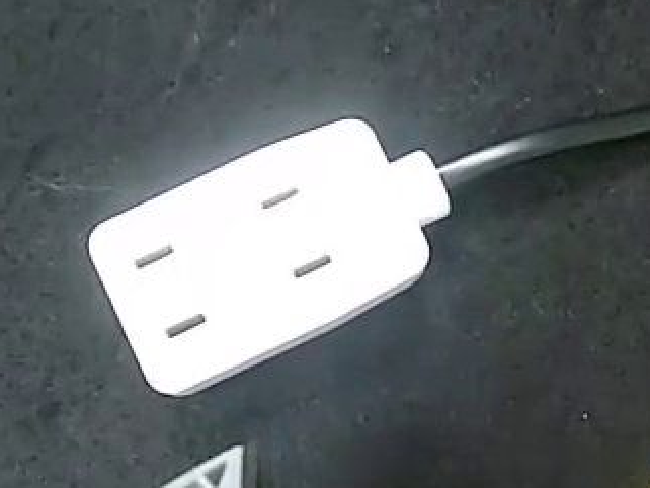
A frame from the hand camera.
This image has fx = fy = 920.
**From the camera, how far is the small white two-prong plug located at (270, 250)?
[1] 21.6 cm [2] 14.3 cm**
2

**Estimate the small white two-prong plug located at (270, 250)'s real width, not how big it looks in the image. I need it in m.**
0.030 m.

